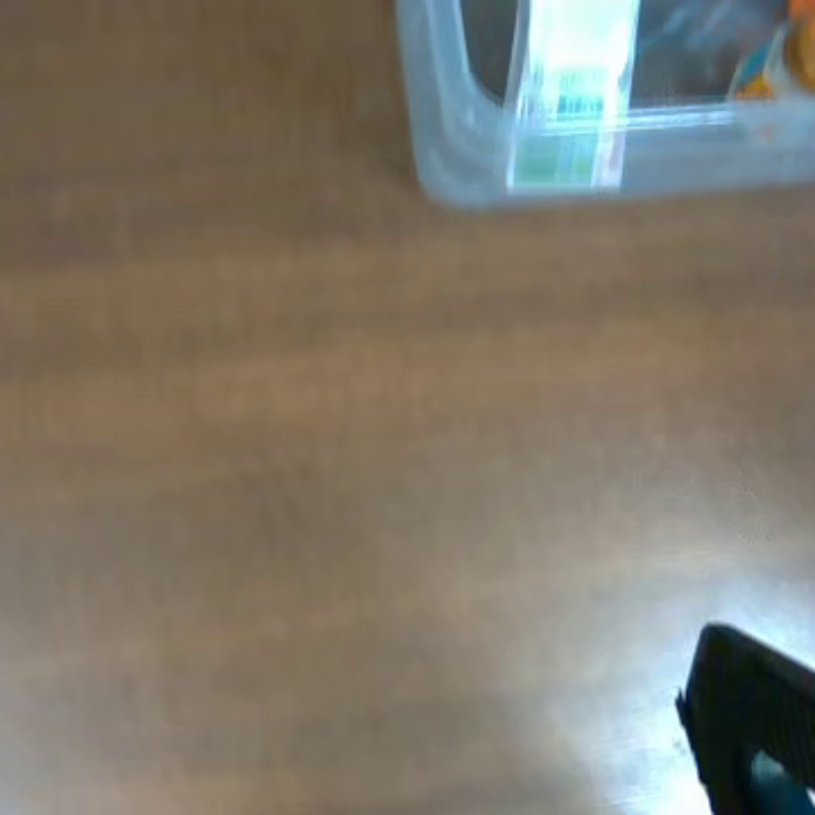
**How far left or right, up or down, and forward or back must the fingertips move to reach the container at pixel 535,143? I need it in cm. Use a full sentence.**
In the end effector's own frame, reaching the container at pixel 535,143 takes a move of 6.8cm to the right, 4.3cm up and 19.9cm forward.

